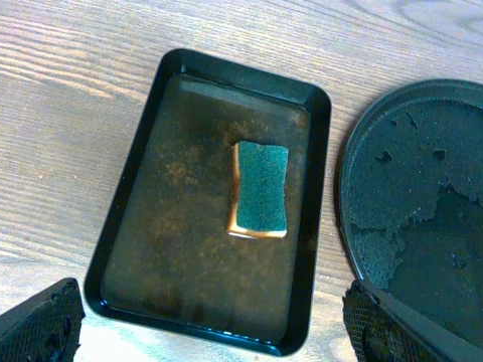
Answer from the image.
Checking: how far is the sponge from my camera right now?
12.0 inches

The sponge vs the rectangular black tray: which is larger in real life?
the rectangular black tray

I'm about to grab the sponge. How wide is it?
1.9 inches

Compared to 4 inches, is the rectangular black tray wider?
yes

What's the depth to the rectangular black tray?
11.9 inches

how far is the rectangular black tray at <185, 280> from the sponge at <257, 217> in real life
3.5 inches

